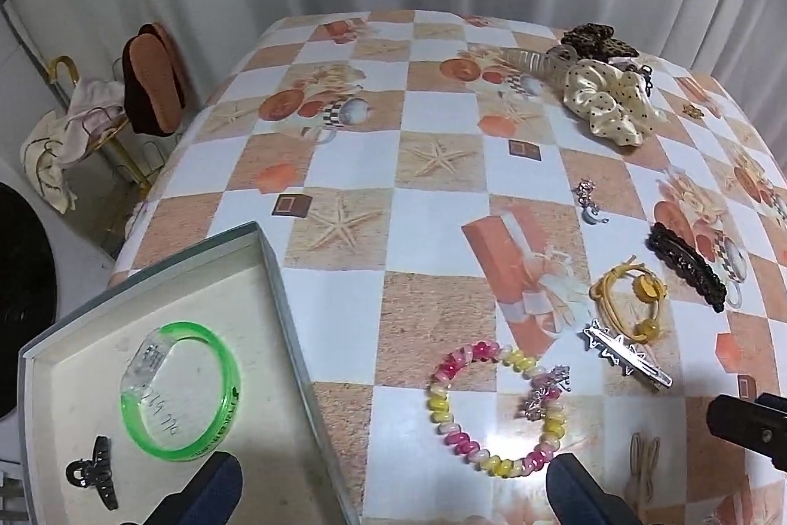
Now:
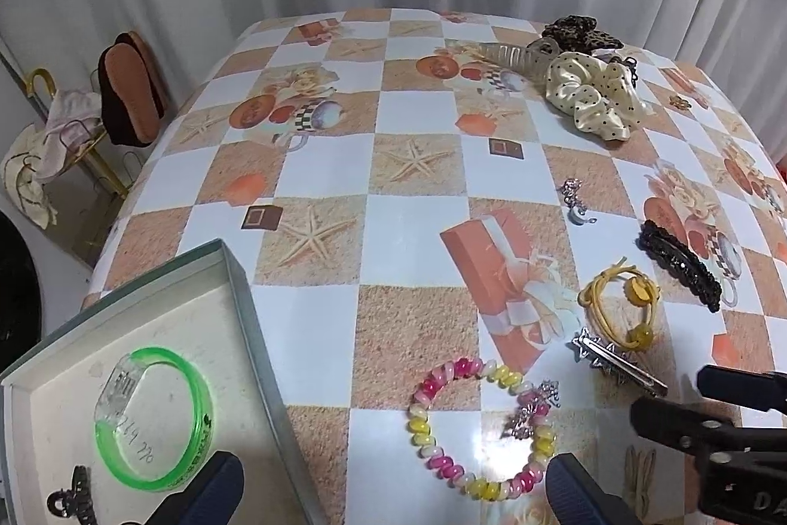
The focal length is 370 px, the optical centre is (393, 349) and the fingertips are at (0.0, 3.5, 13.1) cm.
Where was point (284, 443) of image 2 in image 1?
[312, 415]
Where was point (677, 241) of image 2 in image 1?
[685, 243]
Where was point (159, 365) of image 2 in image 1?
[188, 340]
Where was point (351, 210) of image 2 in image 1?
[378, 202]
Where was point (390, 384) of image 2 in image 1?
[412, 364]
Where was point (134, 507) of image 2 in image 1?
[155, 478]
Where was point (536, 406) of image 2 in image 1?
[548, 389]
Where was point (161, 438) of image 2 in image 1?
[187, 410]
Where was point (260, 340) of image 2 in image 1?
[290, 319]
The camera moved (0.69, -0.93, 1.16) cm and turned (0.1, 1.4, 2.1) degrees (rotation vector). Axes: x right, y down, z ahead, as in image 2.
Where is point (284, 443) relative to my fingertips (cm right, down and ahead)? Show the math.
Match in image 1: (312, 415)
Lens distortion: too large to triangulate
Depth ≈ 15.6 cm
Right of the camera ≈ -4.9 cm
Down from the camera ≈ 4.2 cm
Offset = (right, down, depth) - fingertips = (-4.9, 4.2, 15.6) - (0.0, 3.5, 13.1) = (-4.9, 0.7, 2.5) cm
Between the fingers? no
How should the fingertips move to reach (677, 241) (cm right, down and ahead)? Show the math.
Match in image 1: (685, 243)
Lens distortion: too large to triangulate
Depth ≈ 19.7 cm
Right of the camera ≈ 20.1 cm
Down from the camera ≈ -7.7 cm
Offset = (right, down, depth) - fingertips = (20.1, -7.7, 19.7) - (0.0, 3.5, 13.1) = (20.1, -11.2, 6.6) cm
Between the fingers? no
